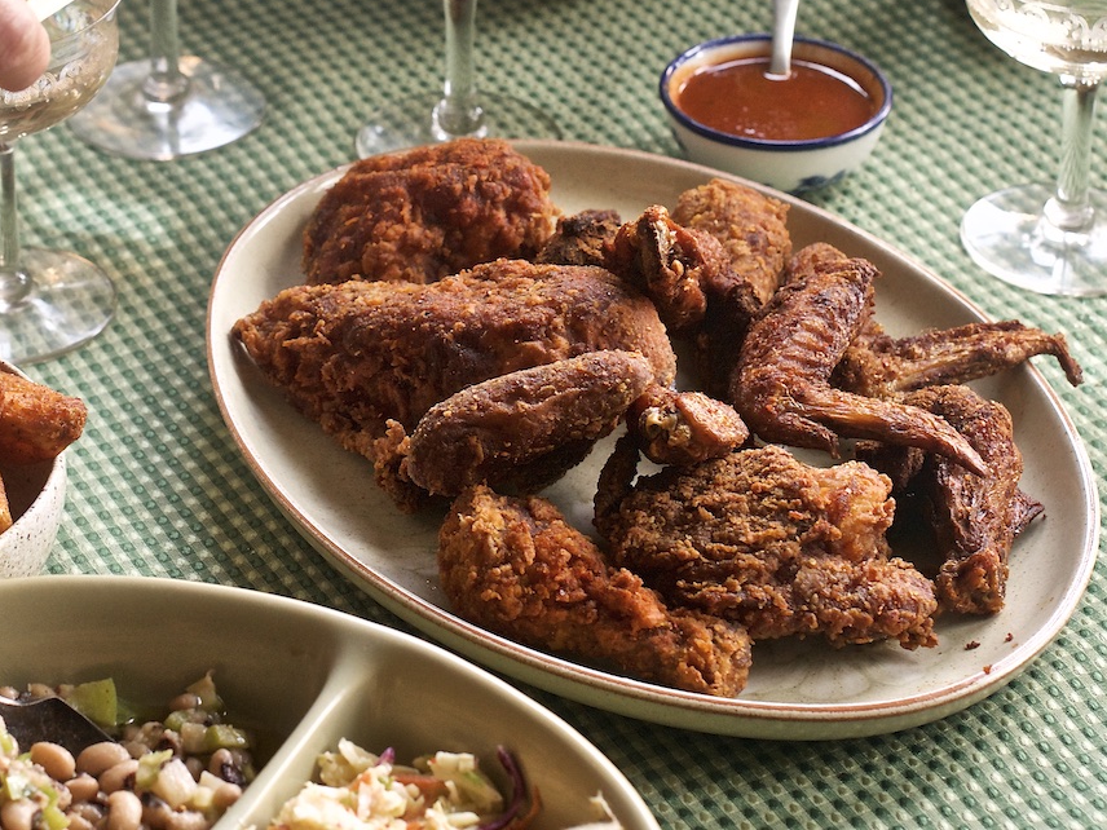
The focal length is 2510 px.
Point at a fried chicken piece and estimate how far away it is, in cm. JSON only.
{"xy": [440, 339], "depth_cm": 92.1}
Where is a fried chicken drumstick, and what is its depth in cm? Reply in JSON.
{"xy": [576, 597], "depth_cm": 83.8}
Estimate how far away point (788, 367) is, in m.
0.918
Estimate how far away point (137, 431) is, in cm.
98.1
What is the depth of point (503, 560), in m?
0.847
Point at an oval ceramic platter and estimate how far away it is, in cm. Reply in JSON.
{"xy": [777, 671], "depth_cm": 85.1}
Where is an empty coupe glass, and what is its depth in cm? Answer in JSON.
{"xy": [170, 75], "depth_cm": 120.2}
